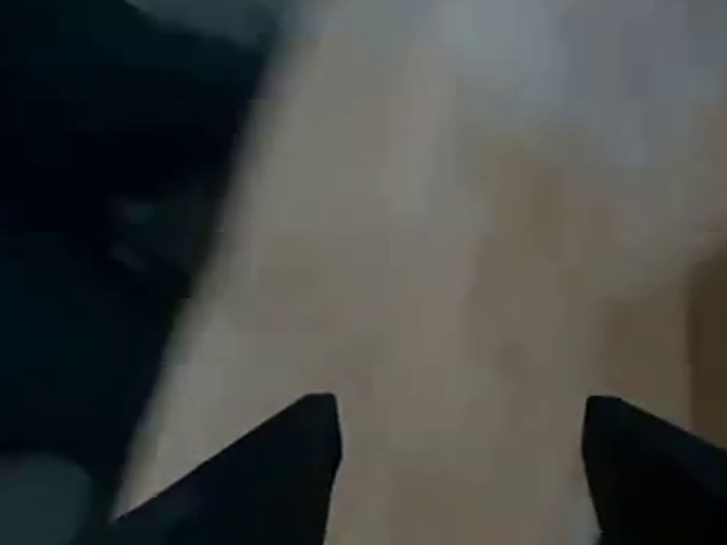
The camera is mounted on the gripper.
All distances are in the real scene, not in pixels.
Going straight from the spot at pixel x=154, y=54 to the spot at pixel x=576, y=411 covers 368 mm.
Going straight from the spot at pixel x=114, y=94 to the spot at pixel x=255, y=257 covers 157 mm.
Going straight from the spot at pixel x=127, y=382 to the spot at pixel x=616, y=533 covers 361 mm.
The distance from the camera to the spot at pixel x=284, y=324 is 411 mm.
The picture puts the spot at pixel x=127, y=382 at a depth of 403 mm.
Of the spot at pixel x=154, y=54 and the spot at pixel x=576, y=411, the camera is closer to the spot at pixel x=576, y=411.
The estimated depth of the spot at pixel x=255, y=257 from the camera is 425 mm.
